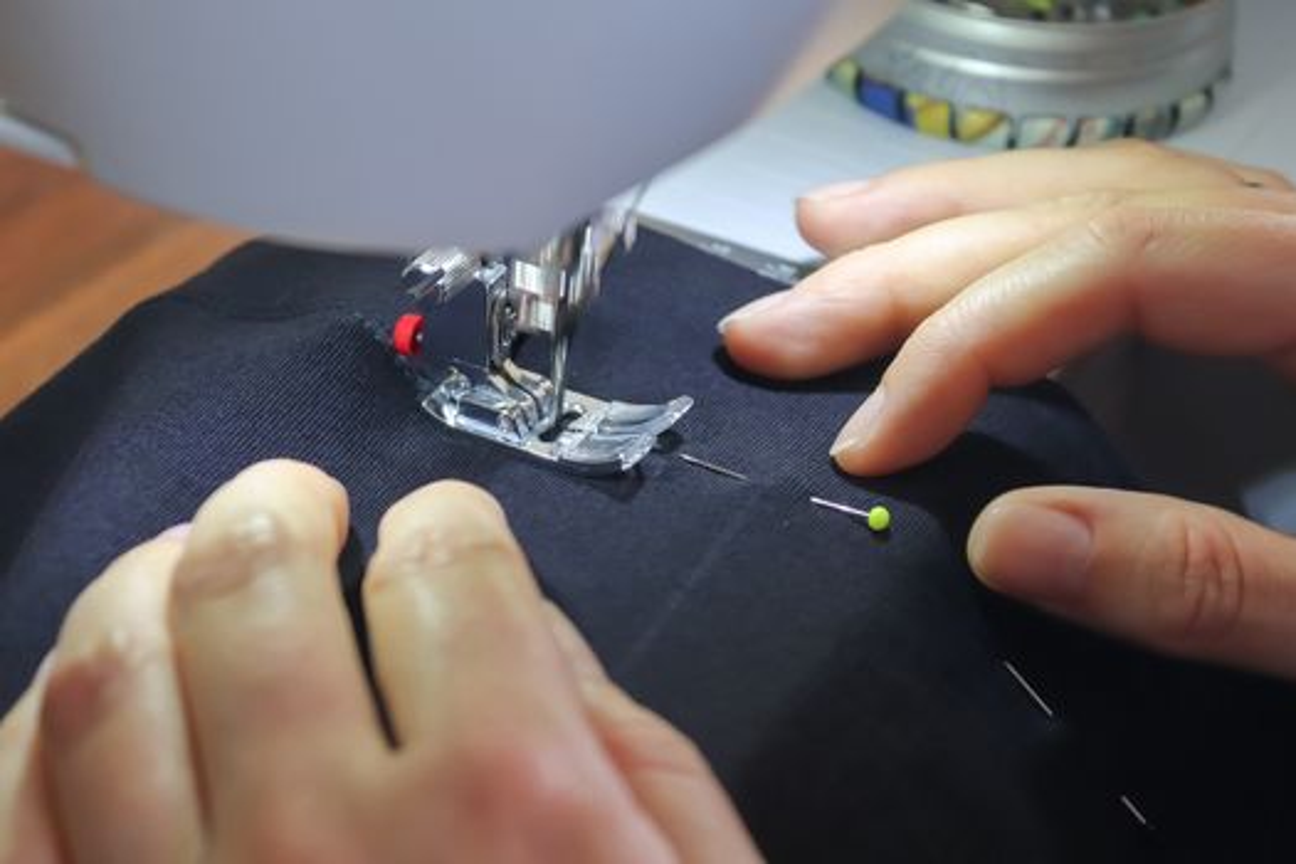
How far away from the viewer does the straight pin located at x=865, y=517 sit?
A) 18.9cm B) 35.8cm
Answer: B)
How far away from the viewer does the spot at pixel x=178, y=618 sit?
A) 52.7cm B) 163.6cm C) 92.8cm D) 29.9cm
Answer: D)
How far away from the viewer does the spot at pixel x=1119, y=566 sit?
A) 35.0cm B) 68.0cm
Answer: A)
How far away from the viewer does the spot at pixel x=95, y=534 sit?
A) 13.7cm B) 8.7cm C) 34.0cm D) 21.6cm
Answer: C)
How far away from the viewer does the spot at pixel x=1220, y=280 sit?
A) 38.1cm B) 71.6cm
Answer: A)
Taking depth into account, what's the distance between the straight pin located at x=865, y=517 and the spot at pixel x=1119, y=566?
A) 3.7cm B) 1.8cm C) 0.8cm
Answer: A)
